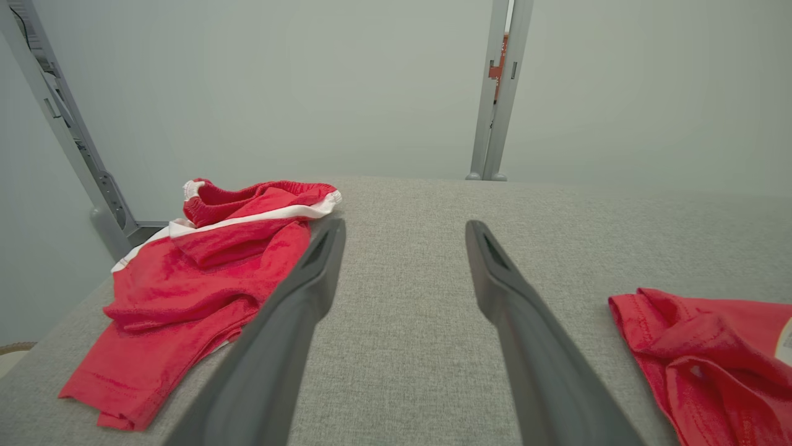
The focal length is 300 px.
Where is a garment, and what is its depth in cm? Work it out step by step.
Position in the image: (196, 279)
Edges: (91, 405), (273, 182)
Span in pixels = sqrt((273 - 91)^2 + (405 - 182)^2) = 288 px
Physical span: about 24.1 cm
Distance = focal length * physical span / span in pixels = 300 * 24.1 / 288 = 25.1 cm
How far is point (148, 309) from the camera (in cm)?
20.8
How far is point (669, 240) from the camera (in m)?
0.310
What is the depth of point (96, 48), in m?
0.631
